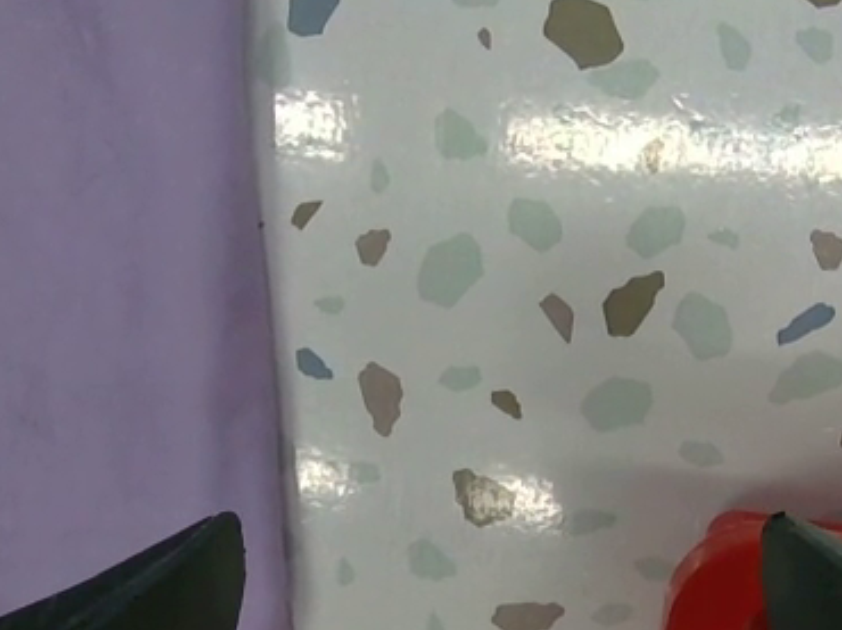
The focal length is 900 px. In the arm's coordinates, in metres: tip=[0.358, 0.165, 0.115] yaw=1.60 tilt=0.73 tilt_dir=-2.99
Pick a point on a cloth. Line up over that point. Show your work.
Cloth: at (12, 46)
Spot straight below the gripper: (544, 437)
Gap right in the image ≈ -0.144 m
Gap up in the image ≈ 0.107 m
Image right, in the arm's axes = (cos(yaw), sin(yaw)) = (cos(1.60), sin(1.60)) = (-0.029, 1.000)
Image up, in the arm's axes = (-sin(yaw), cos(yaw)) = (-1.000, -0.029)
Move = gap right × image right + gap up × image up = -0.144 × (-0.029, 1.000) + 0.107 × (-1.000, -0.029) = (-0.103, -0.147) m
Target = tip + move = (0.358, 0.165) + (-0.103, -0.147) = (0.255, 0.018) m
Length of the move = √((-0.103)² + (-0.147)²) = 0.179 m
Lined up before moving (within 0.02 m)? 0.179 ≥ 0.02, so no
